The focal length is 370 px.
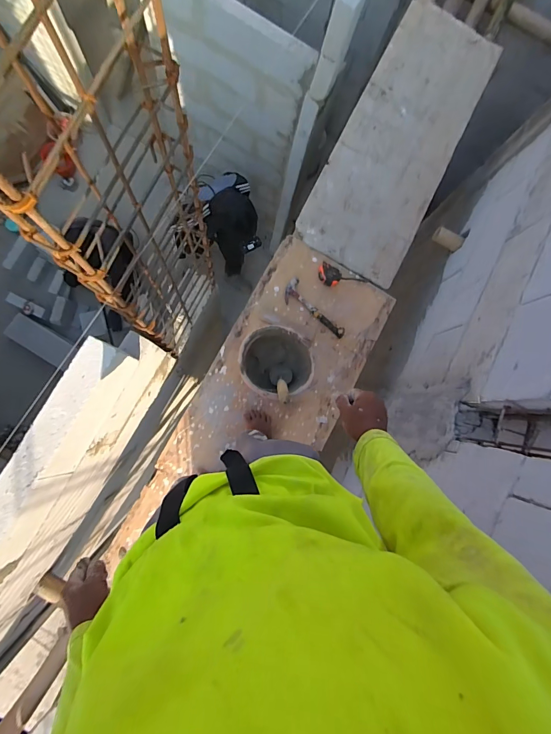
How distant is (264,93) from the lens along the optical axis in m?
1.996

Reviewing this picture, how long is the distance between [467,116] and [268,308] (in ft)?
4.067

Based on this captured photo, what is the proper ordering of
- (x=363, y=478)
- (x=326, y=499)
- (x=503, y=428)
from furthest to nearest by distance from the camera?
(x=503, y=428) → (x=363, y=478) → (x=326, y=499)

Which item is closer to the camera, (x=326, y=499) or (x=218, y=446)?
(x=326, y=499)

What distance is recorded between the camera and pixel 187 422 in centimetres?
130.1

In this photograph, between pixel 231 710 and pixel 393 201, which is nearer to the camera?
pixel 231 710

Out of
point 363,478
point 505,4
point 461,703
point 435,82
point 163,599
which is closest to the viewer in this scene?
point 461,703

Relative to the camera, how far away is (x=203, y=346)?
1942mm

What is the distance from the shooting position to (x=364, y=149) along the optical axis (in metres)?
1.494

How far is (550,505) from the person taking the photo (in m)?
0.578

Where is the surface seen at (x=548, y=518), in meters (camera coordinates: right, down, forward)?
(0.422, 0.235, 0.567)

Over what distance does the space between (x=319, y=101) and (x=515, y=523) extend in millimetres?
1827

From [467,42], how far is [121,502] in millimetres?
2780

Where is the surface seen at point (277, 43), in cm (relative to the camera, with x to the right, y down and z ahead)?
(1.0, -150.2, 170.1)

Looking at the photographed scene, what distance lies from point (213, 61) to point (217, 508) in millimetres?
2534

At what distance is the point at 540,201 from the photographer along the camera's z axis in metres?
1.110

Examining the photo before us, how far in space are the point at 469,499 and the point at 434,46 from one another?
1909 mm

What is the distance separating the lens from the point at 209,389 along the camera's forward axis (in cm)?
132.4

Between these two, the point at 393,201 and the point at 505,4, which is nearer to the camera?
the point at 393,201

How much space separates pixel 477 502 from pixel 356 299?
0.894m

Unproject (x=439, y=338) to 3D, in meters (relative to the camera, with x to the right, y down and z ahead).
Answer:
(0.573, -0.098, 1.283)

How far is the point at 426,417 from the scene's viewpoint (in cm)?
108.0

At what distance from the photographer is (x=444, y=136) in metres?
1.572
